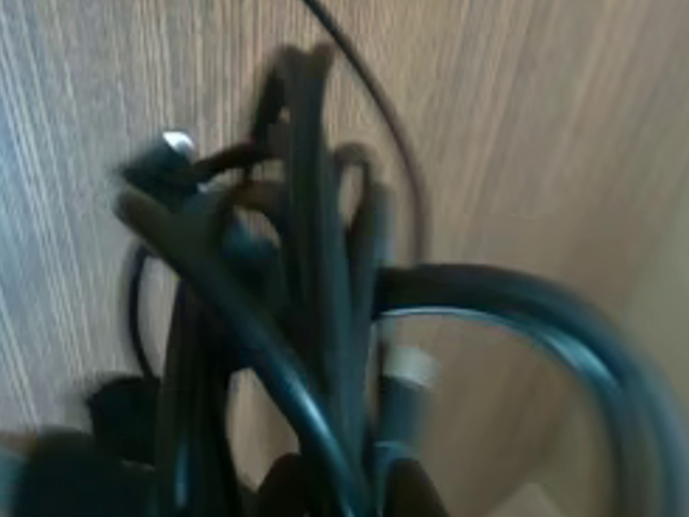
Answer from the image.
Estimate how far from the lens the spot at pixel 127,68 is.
Around 260 millimetres.

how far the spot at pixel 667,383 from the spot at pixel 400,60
The distance is about 536 millimetres.

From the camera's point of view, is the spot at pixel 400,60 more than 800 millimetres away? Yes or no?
No

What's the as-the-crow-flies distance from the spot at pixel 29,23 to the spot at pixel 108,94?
About 37 millimetres, straight-line.

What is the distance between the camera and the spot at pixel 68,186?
Roughly 278 millimetres from the viewpoint.

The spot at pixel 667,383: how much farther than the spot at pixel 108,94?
The gap is 516 millimetres.

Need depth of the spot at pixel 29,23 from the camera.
Depth: 229 millimetres.

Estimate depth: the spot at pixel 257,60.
Somewhere near 292 millimetres.

